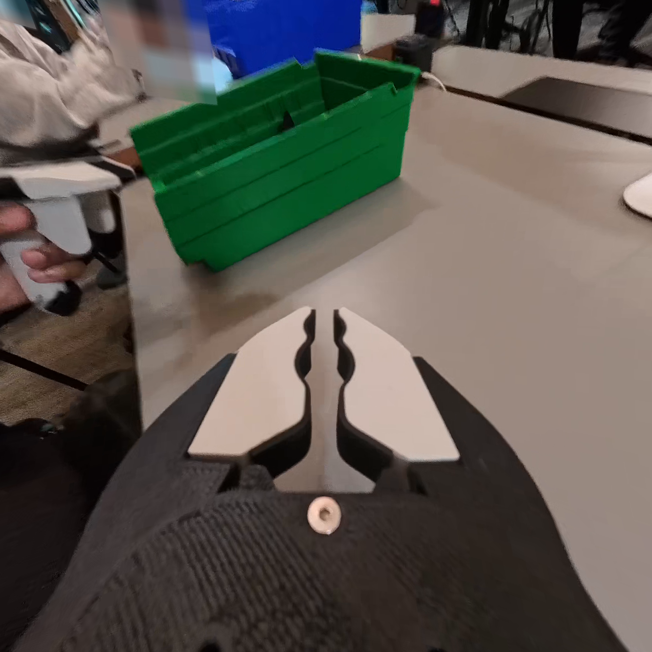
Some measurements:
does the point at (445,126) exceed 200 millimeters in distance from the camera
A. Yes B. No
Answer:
A.
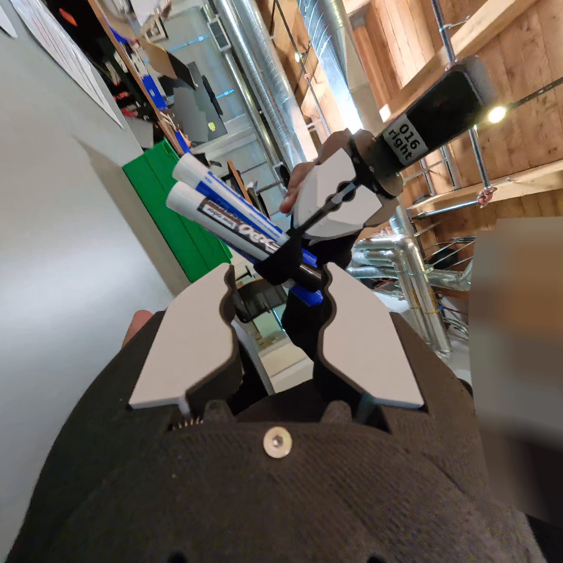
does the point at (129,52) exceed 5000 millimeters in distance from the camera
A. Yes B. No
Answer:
B.
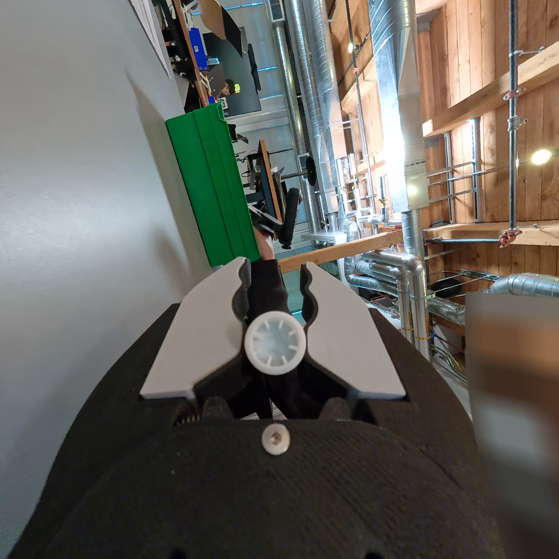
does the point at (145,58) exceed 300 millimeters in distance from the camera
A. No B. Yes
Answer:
B.
